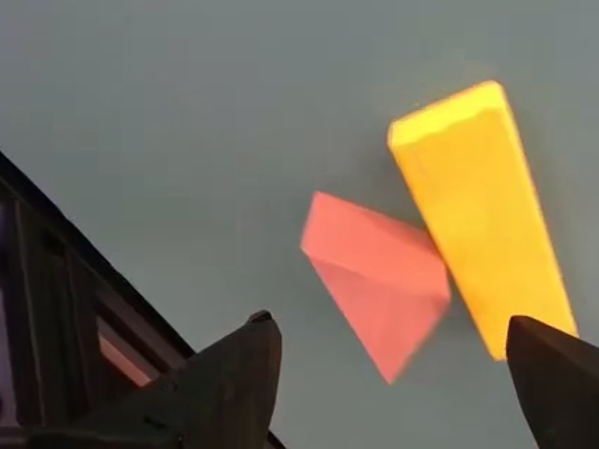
So if I just push forward from here, do I pass within 0.01 m of the yellow wooden bar @ column 482, row 218?
No.

Along the gripper's pointing direction, how far is the fingertip plane from the yellow wooden bar @ column 482, row 218? Reply in plain English.
Looks like 0.026 m.

